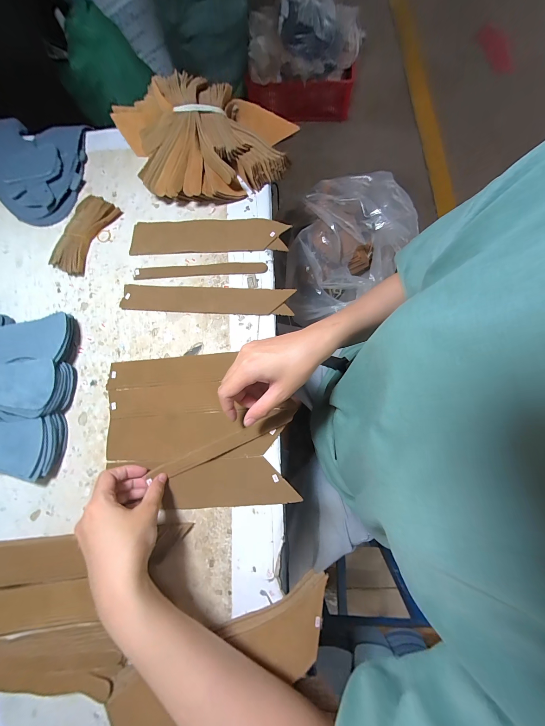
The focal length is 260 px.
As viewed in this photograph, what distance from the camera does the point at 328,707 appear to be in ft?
0.87

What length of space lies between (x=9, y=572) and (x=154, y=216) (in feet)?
1.60

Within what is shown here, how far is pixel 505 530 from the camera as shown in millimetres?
132

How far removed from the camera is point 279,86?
4.748 ft

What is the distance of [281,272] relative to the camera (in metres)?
0.73

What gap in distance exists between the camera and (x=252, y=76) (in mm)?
1404

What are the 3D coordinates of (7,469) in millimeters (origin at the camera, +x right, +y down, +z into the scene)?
(-310, 124, 304)

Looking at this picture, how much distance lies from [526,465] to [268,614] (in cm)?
28.4

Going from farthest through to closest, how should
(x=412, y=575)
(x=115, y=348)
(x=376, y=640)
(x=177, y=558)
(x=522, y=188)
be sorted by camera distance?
(x=376, y=640), (x=115, y=348), (x=177, y=558), (x=412, y=575), (x=522, y=188)

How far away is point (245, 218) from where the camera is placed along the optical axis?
40.3 cm

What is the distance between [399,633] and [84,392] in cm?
76.4

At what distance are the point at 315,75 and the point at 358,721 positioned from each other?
213.1 cm

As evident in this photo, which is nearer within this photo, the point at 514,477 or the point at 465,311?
the point at 514,477

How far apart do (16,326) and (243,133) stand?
1.383 feet

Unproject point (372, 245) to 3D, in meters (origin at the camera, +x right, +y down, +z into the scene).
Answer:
(0.247, -0.291, 0.641)

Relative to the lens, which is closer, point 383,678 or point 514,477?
point 514,477

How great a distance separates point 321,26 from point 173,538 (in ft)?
6.70

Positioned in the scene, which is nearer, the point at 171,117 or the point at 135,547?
the point at 135,547

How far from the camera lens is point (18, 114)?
4.333 feet

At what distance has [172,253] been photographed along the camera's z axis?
15.44 inches

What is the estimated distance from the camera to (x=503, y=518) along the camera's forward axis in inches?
5.25

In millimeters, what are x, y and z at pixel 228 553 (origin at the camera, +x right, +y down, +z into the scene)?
(-50, 215, 294)

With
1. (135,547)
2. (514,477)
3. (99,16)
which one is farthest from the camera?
(99,16)
